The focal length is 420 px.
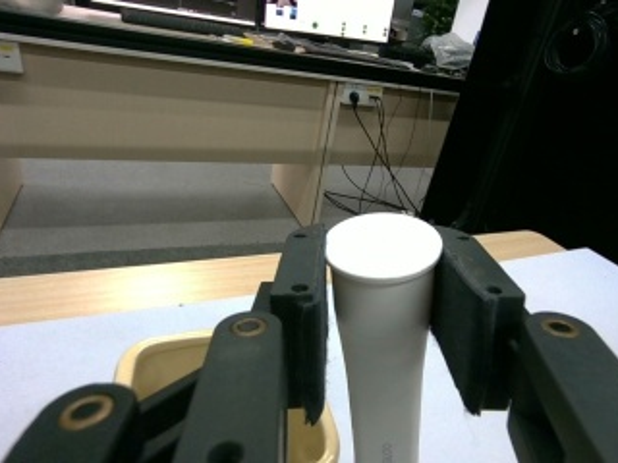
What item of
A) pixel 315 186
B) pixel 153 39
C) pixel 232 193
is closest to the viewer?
pixel 153 39

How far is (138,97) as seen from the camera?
1.455 meters

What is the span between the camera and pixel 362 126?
174.4 cm

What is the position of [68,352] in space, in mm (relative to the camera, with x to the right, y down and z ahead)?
(-179, 90, 327)

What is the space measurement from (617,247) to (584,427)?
135.4 cm

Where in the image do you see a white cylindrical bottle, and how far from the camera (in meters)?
(383, 326), 0.093 meters

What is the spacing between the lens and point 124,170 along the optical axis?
2297mm

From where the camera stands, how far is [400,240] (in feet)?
0.325

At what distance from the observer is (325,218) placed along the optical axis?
2070mm

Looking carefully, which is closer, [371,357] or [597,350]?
[597,350]

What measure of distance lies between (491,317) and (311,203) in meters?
1.838

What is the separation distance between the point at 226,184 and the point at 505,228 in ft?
4.813

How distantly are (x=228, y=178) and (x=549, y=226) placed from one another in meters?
1.682

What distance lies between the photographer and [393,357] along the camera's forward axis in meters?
0.098

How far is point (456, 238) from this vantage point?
99 millimetres

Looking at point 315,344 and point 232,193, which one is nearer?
point 315,344

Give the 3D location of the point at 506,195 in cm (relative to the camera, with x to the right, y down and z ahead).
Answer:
(70.5, -12.7, 143.8)

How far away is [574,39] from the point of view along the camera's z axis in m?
1.145
